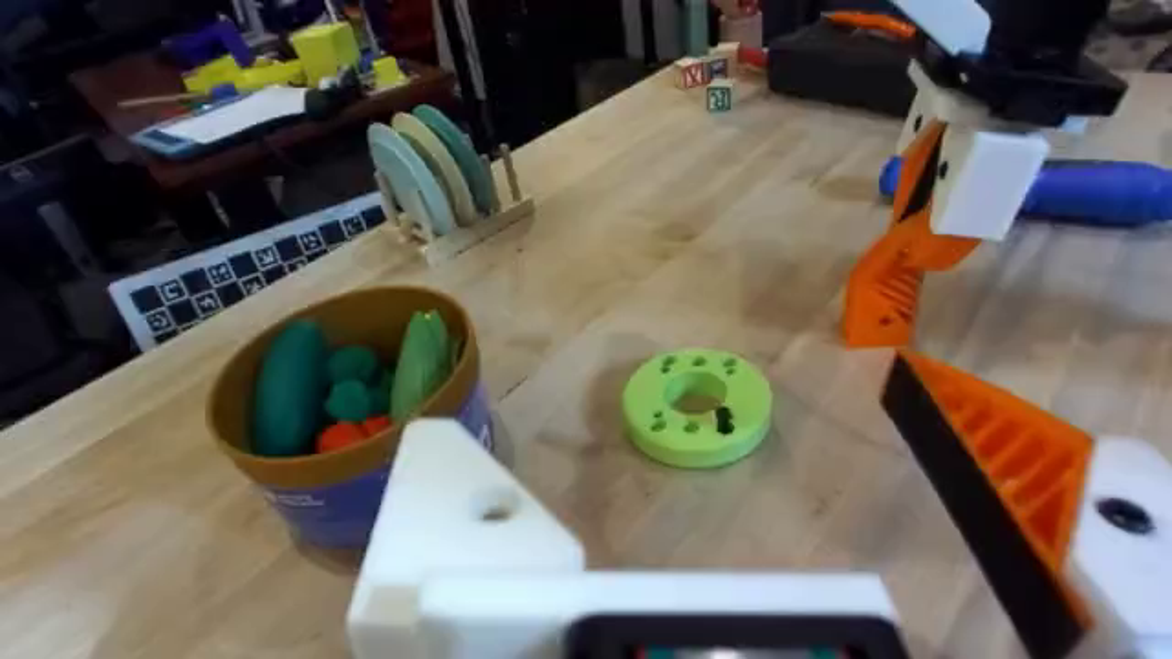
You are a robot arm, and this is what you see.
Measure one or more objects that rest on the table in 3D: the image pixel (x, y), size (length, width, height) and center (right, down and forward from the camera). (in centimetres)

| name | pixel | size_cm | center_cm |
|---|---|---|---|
| green ring | [669, 436] | [8.3, 8.2, 2.1] | [6.6, 4.9, 40.2] |

